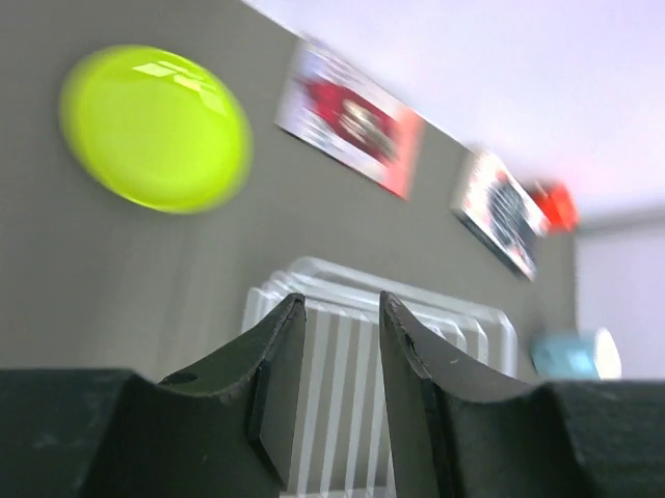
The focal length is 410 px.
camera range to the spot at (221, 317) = 0.39 metres.
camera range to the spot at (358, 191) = 0.52 metres.
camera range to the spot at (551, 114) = 0.57 metres.
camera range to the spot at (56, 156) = 0.33 metres.
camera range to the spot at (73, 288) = 0.32 metres.
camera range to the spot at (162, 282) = 0.36 metres.
